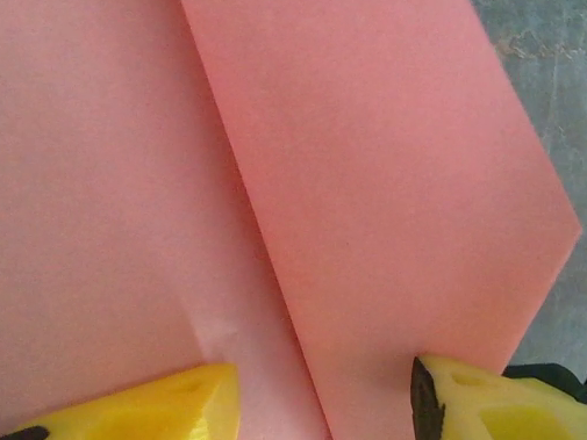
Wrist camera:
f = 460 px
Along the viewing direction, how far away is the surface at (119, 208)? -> The surface at (119, 208) sits about 7.9 centimetres away.
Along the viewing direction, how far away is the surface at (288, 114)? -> The surface at (288, 114) sits about 8.6 centimetres away.
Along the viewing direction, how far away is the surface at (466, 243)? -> The surface at (466, 243) sits about 8.9 centimetres away.
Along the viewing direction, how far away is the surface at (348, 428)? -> The surface at (348, 428) sits about 11.6 centimetres away.
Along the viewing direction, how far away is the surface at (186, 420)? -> The surface at (186, 420) sits about 6.9 centimetres away.
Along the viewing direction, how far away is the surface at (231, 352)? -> The surface at (231, 352) sits about 9.9 centimetres away.
